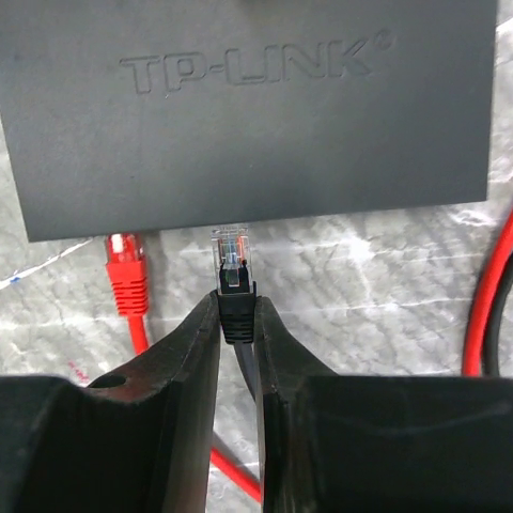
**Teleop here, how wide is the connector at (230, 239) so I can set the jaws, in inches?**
0.5

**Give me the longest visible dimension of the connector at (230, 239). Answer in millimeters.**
40

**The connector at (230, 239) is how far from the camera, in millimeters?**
140

